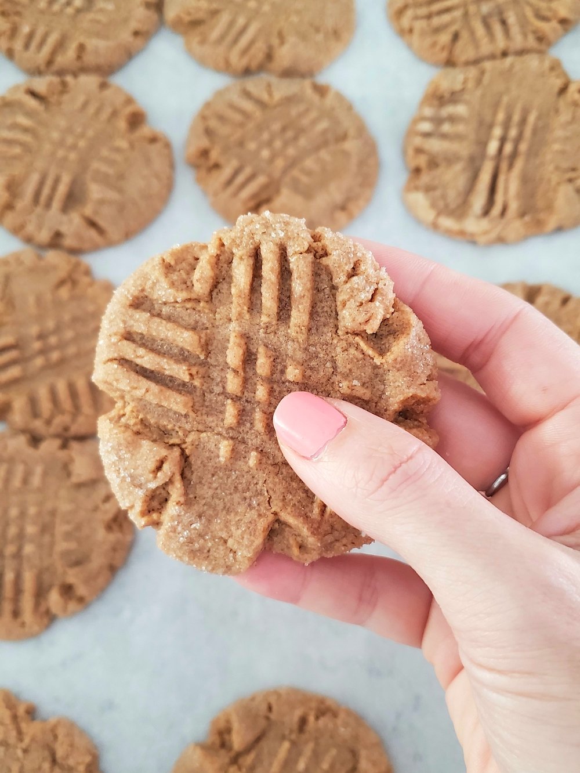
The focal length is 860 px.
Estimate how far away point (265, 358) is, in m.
0.180
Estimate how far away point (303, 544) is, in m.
0.191
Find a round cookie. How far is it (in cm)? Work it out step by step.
Position in the image: (236, 379)
Opposite edges: (159, 544), (341, 237)
Size in the image = √((341 − 159)² + (544 − 237)²) = 357 px
Physical size ≈ 7.6 cm
Depth = focal length × physical size / size in the image = 860 × 7.6 / 357 = 18.3 cm
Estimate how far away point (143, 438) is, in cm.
18.4
